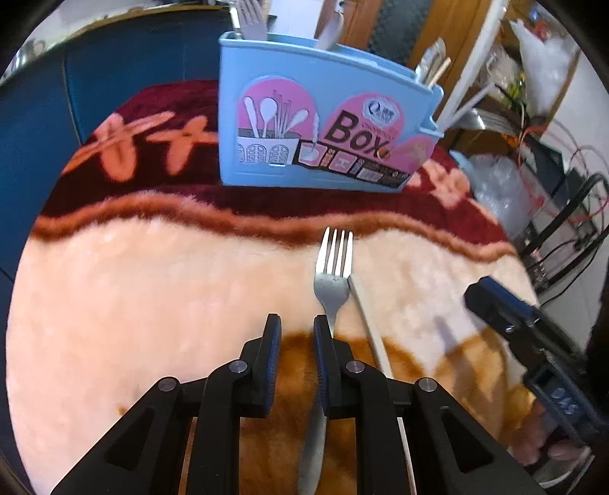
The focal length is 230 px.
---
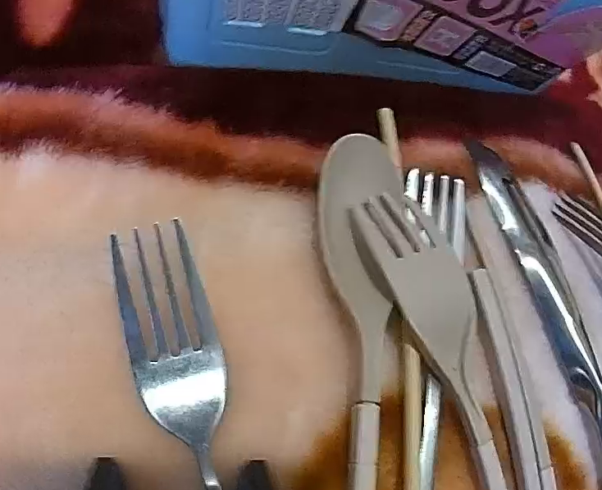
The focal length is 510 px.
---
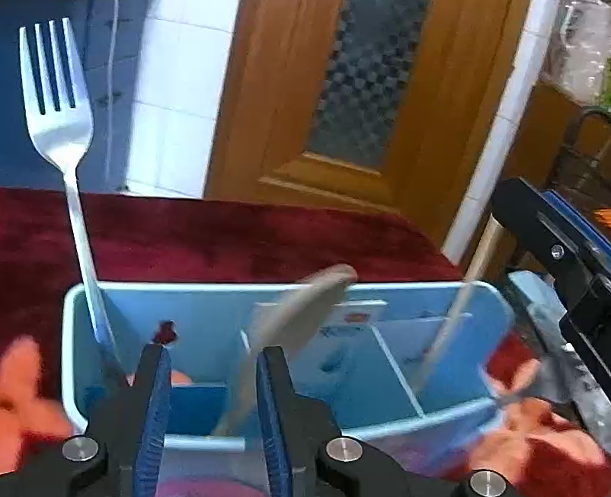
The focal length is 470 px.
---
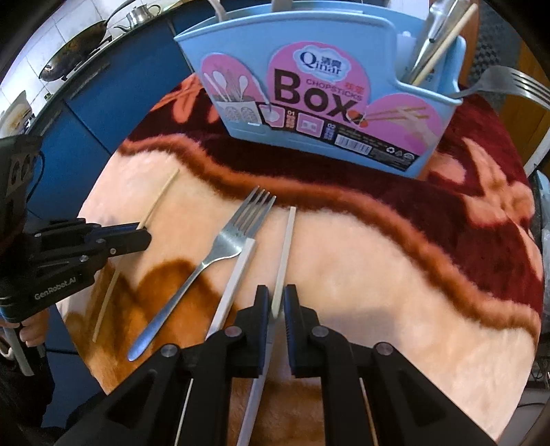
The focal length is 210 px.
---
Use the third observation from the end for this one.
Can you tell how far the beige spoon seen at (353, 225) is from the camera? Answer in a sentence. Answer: The z-distance from the camera to the beige spoon seen at (353, 225) is 14.5 centimeters.
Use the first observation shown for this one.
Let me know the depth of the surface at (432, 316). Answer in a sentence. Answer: Along the camera's viewing axis, the surface at (432, 316) is 14.9 centimeters out.
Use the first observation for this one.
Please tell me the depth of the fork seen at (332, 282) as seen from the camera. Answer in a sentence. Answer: In camera coordinates, the fork seen at (332, 282) has a depth of 14.7 centimeters.
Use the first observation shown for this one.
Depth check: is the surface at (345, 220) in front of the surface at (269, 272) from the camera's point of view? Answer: no
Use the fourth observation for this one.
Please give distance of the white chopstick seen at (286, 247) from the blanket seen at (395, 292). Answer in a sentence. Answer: The 3D distance between the white chopstick seen at (286, 247) and the blanket seen at (395, 292) comes to 7.3 centimeters.
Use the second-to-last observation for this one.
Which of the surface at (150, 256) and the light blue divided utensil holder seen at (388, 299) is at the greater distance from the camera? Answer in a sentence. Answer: Out of the surface at (150, 256) and the light blue divided utensil holder seen at (388, 299), the one further from the camera is the surface at (150, 256).
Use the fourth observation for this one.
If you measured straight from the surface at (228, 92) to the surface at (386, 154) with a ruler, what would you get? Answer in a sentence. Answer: The surface at (228, 92) and the surface at (386, 154) sit about 12.5 centimeters from each other.
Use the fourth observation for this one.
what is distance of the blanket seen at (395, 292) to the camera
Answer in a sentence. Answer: From where the picture was taken, the blanket seen at (395, 292) is about 10.8 centimeters away.
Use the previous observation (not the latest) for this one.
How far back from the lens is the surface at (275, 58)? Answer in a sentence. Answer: By my estimate, the surface at (275, 58) is 128.7 centimeters from the camera.
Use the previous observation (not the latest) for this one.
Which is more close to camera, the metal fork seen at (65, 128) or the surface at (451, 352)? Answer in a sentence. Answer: Out of the metal fork seen at (65, 128) and the surface at (451, 352), closest to the camera is the metal fork seen at (65, 128).
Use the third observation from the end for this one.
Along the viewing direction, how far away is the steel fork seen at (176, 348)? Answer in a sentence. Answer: From where the picture was taken, the steel fork seen at (176, 348) is about 12.3 centimeters away.
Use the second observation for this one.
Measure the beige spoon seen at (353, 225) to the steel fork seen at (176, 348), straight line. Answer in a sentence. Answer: The segment joining the beige spoon seen at (353, 225) and the steel fork seen at (176, 348) has a length of 6.0 centimeters.
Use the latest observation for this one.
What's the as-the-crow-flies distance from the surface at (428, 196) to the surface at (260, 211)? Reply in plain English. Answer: Straight-line distance, the surface at (428, 196) to the surface at (260, 211): 12.7 centimeters.
